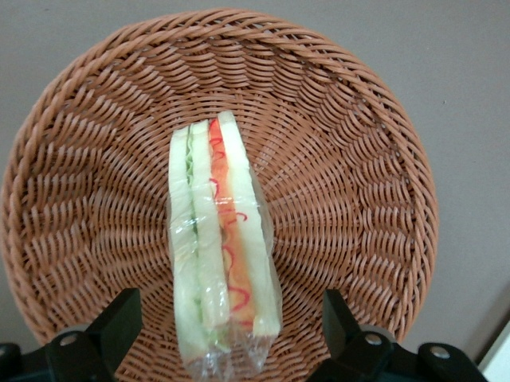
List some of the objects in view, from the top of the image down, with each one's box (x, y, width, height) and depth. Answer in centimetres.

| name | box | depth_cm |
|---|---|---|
| brown wicker basket | [1, 9, 436, 372] | 24.7 |
| wrapped sandwich | [169, 111, 113, 269] | 13.7 |

